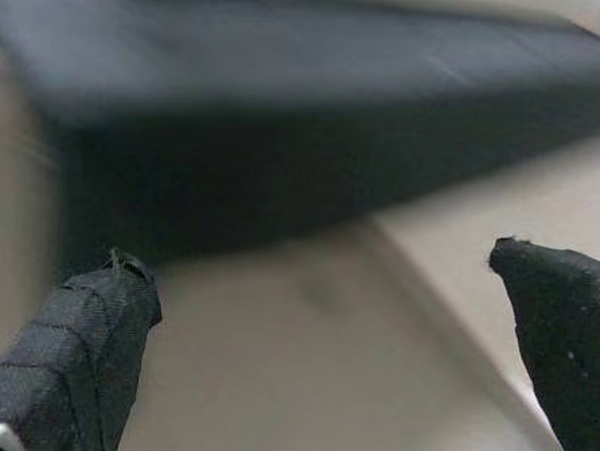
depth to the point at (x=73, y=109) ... 175 millimeters
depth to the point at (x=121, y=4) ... 236 millimeters
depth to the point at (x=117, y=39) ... 212 millimeters
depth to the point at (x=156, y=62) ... 206 millimeters
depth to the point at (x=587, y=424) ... 79 millimeters
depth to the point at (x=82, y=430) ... 72 millimeters
